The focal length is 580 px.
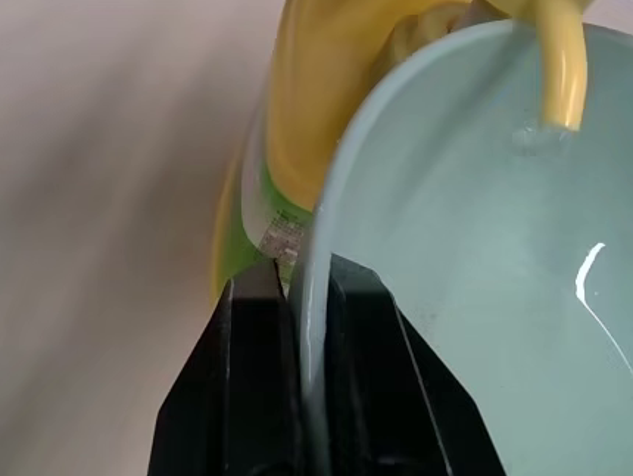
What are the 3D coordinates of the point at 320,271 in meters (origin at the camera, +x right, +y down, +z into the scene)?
(0.000, 0.004, 0.076)

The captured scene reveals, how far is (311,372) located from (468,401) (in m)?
0.02

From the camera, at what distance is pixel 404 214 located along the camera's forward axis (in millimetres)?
122

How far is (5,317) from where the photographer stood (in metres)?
0.23

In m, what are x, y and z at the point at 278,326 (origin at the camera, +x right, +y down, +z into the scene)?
(-0.005, 0.011, 0.070)

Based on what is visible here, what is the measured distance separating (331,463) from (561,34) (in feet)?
0.25

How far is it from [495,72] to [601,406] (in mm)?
81

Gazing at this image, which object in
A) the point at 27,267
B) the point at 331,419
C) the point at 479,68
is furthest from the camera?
the point at 27,267

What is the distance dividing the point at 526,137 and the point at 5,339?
205 mm

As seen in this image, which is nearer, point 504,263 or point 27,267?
point 504,263

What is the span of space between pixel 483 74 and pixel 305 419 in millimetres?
70

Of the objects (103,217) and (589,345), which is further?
(103,217)

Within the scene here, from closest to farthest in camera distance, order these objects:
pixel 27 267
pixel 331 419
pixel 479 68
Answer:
pixel 331 419, pixel 479 68, pixel 27 267

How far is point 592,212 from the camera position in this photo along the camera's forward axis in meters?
0.14

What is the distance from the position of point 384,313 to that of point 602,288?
9.3cm

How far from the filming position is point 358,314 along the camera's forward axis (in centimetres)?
7.3

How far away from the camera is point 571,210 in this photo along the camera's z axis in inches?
5.45

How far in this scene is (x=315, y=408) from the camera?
0.231ft

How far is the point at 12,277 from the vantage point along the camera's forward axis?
9.20 inches

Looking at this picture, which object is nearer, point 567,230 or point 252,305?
point 252,305

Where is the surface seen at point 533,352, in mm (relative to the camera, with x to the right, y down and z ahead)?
(49, 26, 135)

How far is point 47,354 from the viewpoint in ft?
0.74

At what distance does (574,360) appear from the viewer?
0.455ft
